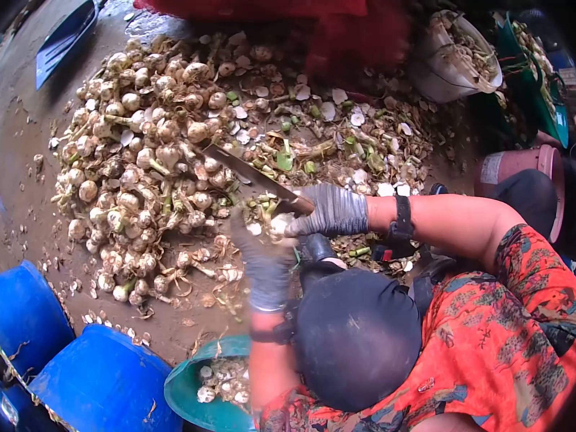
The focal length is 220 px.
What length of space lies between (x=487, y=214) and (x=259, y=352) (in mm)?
412

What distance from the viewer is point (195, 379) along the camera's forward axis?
0.568 m

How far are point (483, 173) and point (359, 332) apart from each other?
0.805 metres

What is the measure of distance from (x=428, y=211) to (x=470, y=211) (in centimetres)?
7.3

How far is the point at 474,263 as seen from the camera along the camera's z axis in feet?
0.958

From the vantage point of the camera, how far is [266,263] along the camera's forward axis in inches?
11.75

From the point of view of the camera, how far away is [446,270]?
1.037 ft

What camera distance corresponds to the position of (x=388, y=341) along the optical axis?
0.149 metres

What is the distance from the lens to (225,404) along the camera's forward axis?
1.908 feet

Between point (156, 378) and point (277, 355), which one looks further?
point (156, 378)

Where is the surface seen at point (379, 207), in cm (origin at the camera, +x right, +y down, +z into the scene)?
(12.6, -1.3, 28.7)

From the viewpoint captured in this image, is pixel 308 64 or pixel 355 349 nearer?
pixel 355 349

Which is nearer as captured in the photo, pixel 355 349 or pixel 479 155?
pixel 355 349

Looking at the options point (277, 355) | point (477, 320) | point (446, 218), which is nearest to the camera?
point (477, 320)

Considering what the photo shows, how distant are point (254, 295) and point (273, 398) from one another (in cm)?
17.8

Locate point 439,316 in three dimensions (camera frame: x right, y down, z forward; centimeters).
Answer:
(16.0, 10.1, 17.4)

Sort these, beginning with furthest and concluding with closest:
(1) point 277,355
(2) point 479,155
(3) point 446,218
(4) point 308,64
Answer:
(2) point 479,155 > (4) point 308,64 > (1) point 277,355 > (3) point 446,218

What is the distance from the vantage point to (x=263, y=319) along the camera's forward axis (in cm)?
29.7

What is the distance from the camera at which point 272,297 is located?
0.970 feet

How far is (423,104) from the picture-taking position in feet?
1.785

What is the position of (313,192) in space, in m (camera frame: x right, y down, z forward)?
(0.037, -0.035, 0.319)

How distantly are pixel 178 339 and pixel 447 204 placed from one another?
2.563 ft

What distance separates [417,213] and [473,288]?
13.0 centimetres
